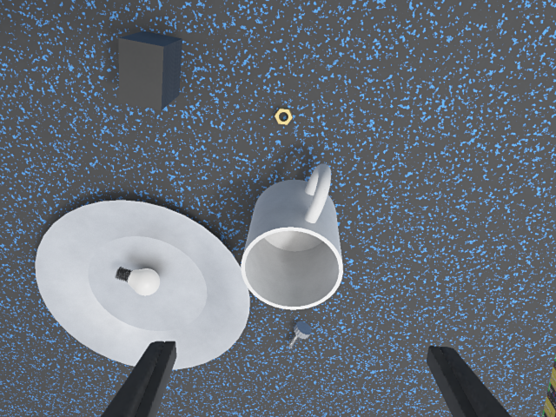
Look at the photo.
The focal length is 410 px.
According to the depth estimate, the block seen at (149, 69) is 29.1 cm from the camera.
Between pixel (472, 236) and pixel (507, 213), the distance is 3.8 cm.
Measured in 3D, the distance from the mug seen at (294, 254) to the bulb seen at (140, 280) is 15.7 cm.
